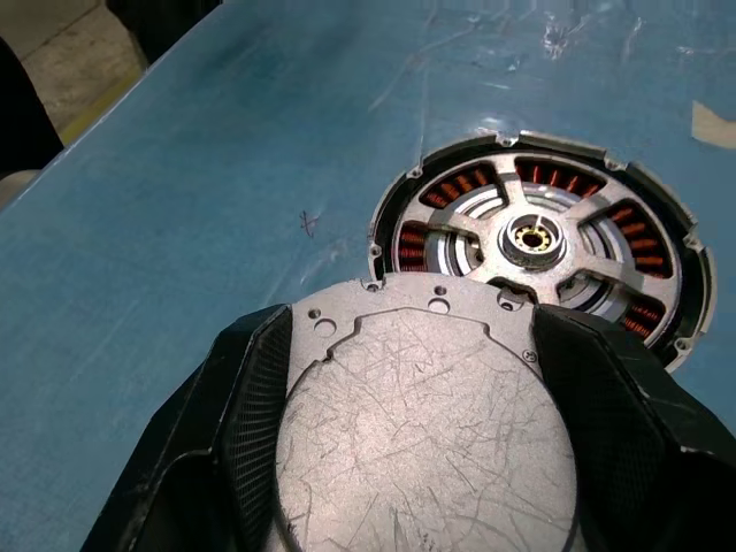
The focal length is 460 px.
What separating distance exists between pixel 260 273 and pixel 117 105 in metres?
0.120

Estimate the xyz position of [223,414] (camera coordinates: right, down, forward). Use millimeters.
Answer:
(-19, 19, 63)

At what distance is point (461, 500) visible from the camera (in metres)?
0.074

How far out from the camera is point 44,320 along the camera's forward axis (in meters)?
0.149

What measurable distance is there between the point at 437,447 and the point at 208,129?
171 millimetres

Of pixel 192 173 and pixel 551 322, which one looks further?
pixel 192 173

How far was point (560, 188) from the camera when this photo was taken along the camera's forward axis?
14.9cm

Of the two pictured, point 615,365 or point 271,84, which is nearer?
point 615,365

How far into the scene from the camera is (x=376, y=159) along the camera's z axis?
187 millimetres

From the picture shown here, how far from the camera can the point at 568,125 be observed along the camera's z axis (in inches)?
7.79

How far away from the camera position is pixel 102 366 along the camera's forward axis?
14.1 centimetres

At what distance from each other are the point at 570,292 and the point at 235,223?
0.118 m

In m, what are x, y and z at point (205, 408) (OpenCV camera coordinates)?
(-0.022, 0.019, 0.064)

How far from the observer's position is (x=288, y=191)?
7.03 inches

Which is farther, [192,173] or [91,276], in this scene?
[192,173]

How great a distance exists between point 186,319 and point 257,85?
122 mm

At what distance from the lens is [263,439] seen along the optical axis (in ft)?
0.245

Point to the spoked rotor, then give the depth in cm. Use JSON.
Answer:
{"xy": [531, 243], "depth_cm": 13.7}
